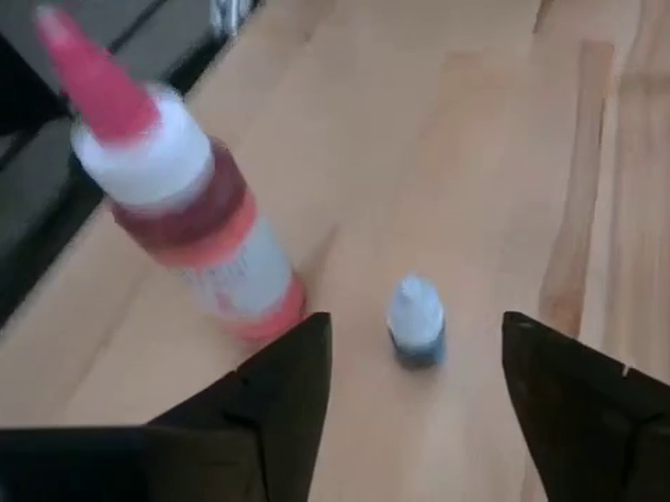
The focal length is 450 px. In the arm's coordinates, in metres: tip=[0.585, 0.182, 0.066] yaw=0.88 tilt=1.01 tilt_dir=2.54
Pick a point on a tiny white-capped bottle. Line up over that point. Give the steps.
Tiny white-capped bottle: at (415, 324)
Spot straight below the gripper: (433, 405)
Error right in the image ≈ -0.004 m
Error up in the image ≈ 0.012 m
Image right, in the arm's axes = (cos(yaw), sin(yaw)) = (cos(0.88), sin(0.88)) = (0.637, 0.771)
Image up, in the arm's axes = (-sin(yaw), cos(yaw)) = (-0.771, 0.637)
Move = error right × image right + error up × image up = -0.004 × (0.637, 0.771) + 0.012 × (-0.771, 0.637) = (-0.012, 0.005) m
Target = tip + move = (0.585, 0.182) + (-0.012, 0.005) = (0.573, 0.187) m
Length of the move = √((-0.012)² + 0.005²) = 0.013 m
Lined up already (within 0.02 m)? 0.013 < 0.02, so yes
